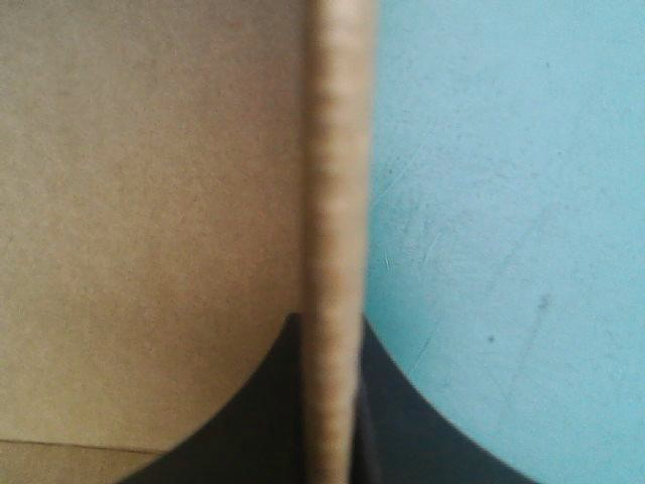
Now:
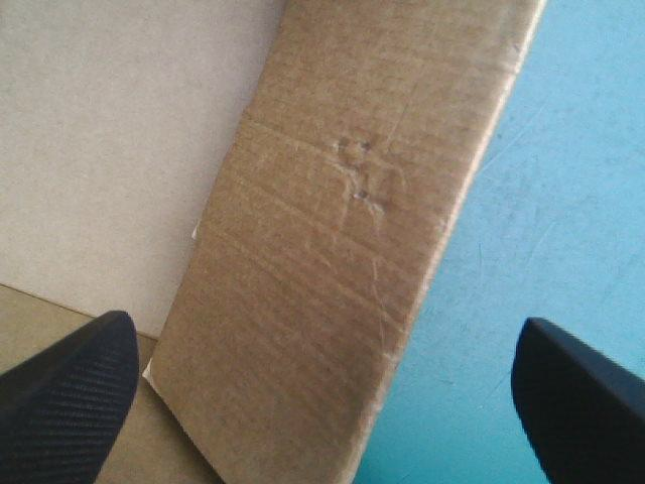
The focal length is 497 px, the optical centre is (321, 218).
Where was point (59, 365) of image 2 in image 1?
on the gripper
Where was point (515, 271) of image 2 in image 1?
[413, 273]
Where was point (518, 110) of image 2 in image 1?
[402, 152]
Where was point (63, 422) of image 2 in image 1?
on the gripper
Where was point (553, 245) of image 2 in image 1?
[441, 251]
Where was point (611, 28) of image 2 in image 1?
[464, 90]
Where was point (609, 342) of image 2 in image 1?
[498, 328]
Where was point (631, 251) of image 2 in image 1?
[505, 252]
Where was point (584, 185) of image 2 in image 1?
[459, 203]
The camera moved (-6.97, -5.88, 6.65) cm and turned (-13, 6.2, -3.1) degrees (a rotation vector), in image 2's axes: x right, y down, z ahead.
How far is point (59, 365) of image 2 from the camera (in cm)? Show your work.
In image 1: it moves with the camera, so can't triangulate
Depth ≈ 9.1 cm
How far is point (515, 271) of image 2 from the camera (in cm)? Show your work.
In image 1: (413, 273)
Lens distortion: small
With the camera's turn undone = (413, 273) rotated by (13, -6.2, 3.1) degrees = (358, 163)
Shift in x = 358 − 515 = -157 px
Pixels from centre = 358 − 321 = 37 px
Depth = (focal length × move right − pixels from centre × move ahead) / shift = (497 × (-6.97) − 37 × 6.65) / (-157) = (-3464.09 − 246.05) / (-157) = -3710.14 / (-157) = 23.6 cm
